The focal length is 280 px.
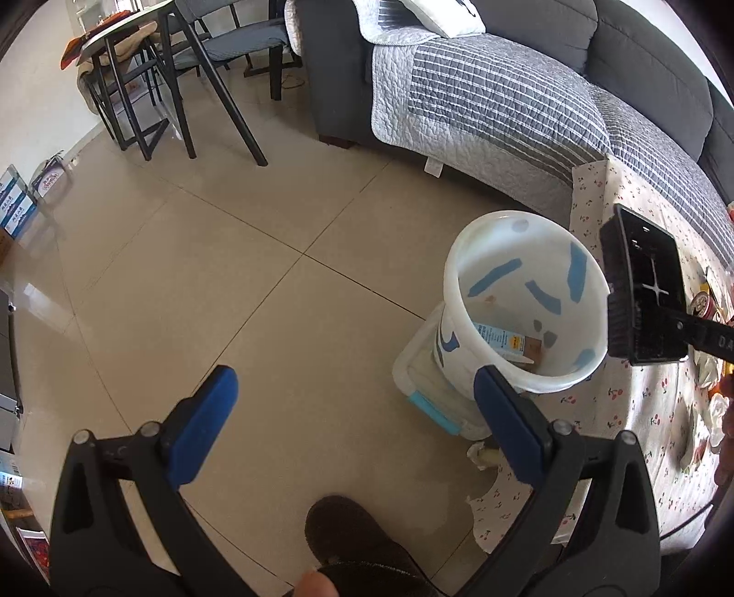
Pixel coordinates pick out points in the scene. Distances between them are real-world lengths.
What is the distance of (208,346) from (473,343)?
1.715ft

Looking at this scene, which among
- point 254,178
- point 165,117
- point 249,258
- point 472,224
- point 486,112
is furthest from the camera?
point 165,117

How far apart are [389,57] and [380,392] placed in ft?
2.263

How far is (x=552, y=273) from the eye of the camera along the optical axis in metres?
0.283

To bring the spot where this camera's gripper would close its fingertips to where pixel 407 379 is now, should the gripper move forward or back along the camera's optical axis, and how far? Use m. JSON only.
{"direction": "forward", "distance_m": 0.231}

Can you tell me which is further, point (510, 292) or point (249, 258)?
point (249, 258)

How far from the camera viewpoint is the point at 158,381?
0.487 meters

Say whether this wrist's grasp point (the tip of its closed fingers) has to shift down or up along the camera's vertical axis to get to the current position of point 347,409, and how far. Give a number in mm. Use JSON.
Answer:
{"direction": "down", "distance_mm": 177}

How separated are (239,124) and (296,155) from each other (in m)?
0.216

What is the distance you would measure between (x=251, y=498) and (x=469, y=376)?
1.432 ft

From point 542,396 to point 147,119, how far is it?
2.376 m

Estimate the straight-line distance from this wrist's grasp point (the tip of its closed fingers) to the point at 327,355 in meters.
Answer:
0.395

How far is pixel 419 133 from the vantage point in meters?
0.587

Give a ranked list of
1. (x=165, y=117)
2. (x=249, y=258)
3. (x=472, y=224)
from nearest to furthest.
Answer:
1. (x=472, y=224)
2. (x=249, y=258)
3. (x=165, y=117)

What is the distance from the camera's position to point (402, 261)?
0.604m

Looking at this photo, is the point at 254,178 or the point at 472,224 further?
the point at 254,178

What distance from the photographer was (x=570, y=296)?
0.264 m

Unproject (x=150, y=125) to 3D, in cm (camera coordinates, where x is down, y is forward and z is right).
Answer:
(-104.1, 121.3, -130.6)

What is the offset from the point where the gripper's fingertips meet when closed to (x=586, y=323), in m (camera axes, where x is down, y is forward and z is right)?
(0.003, 0.097, 0.249)

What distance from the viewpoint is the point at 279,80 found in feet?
3.247

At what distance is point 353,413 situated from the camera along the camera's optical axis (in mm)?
460

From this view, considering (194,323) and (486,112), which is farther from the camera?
(194,323)

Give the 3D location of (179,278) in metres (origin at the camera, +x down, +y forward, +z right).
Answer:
(-0.025, 0.612, -0.441)

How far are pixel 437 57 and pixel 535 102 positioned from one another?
0.714ft

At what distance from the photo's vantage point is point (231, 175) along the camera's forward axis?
0.797 meters

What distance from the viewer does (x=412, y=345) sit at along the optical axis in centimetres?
38.3

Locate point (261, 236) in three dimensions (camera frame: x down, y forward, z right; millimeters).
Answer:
(-128, 658, -230)
